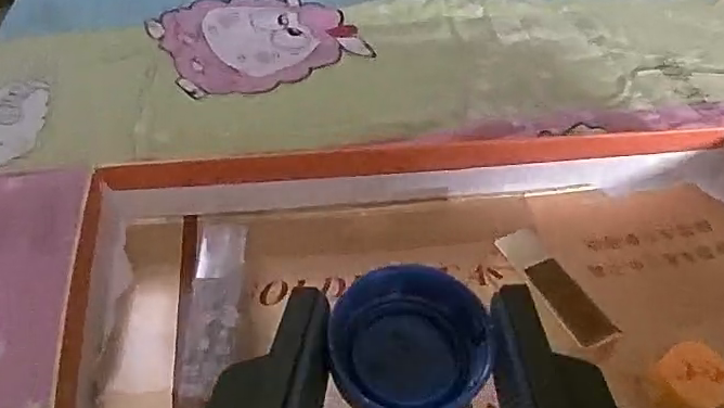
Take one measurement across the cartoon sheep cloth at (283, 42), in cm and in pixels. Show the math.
True span ≈ 11.6 cm
Opposite edges: (164, 52), (359, 36)
Apparent span = sqrt((359 - 164)^2 + (52 - 36)^2) = 196 px
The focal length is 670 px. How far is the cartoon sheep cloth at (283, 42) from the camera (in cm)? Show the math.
Distance from the camera = focal length * true span / apparent span = 670 * 11.6 / 196 = 39.7 cm
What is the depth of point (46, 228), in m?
0.261
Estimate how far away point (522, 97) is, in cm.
35.8
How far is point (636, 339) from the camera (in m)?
0.242
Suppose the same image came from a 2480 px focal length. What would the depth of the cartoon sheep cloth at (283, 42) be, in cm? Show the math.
Distance from the camera = focal length * true span / apparent span = 2480 * 11.6 / 196 = 146.8 cm
